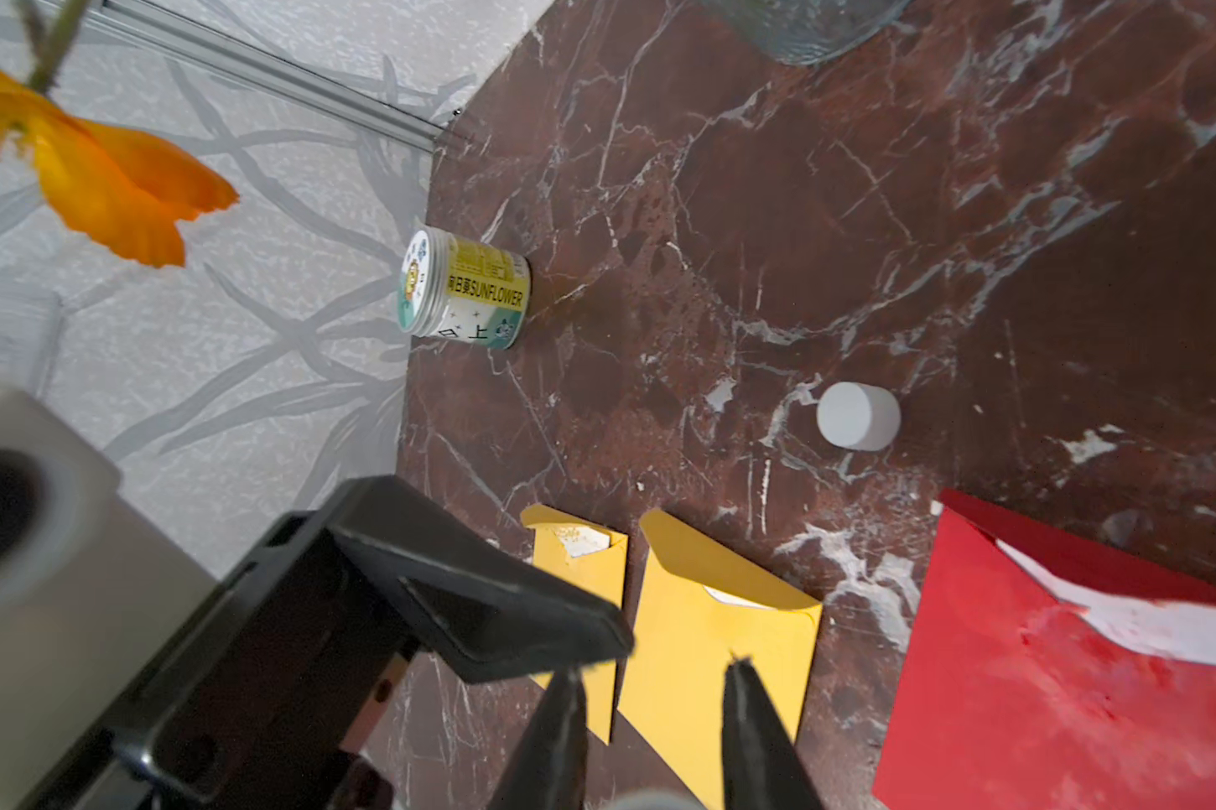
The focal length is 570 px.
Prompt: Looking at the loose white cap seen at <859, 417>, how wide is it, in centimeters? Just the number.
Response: 3.1

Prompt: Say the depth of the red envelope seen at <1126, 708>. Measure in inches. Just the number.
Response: 6.2

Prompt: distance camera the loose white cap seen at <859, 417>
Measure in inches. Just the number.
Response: 8.4

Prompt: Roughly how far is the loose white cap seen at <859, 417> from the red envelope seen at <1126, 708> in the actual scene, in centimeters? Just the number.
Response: 10.5

